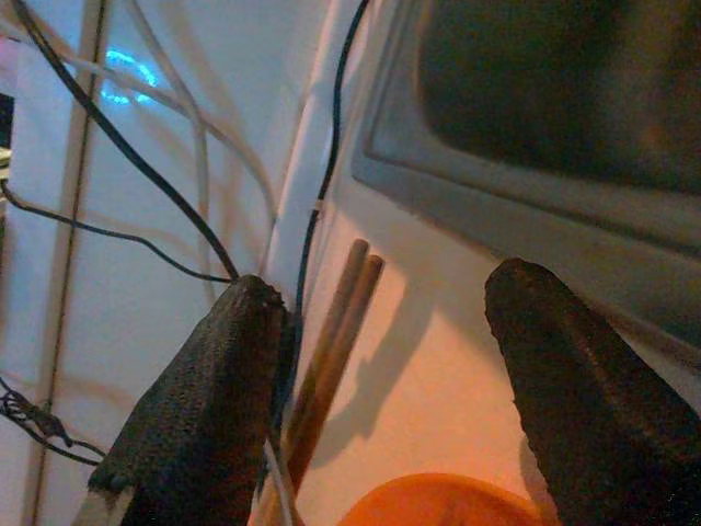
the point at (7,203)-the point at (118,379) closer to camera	The point at (7,203).
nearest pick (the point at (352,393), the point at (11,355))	The point at (352,393).
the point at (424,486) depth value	15.7 cm.
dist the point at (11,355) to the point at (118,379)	8.4 cm.
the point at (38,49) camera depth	27.7 cm.
